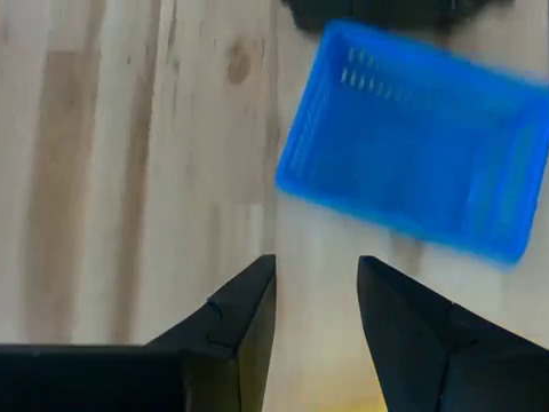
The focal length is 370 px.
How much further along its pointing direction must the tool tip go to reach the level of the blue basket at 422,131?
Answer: 7.9 in or so.
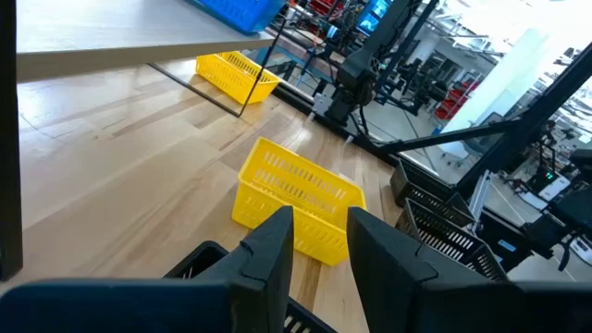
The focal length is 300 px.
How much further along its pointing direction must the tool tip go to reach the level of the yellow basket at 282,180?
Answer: 10.8 in or so.
